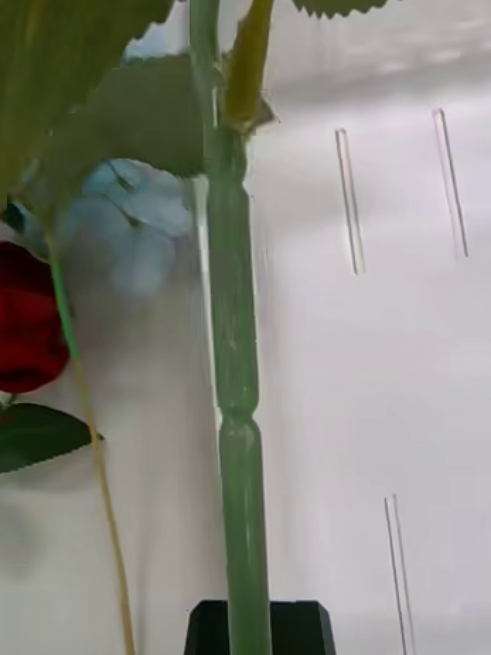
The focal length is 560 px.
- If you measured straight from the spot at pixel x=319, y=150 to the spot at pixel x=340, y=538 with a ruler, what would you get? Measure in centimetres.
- 18.5 cm
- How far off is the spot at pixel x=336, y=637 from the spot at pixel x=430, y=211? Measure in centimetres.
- 19.7 cm
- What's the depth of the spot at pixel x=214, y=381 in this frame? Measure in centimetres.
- 28.0 cm
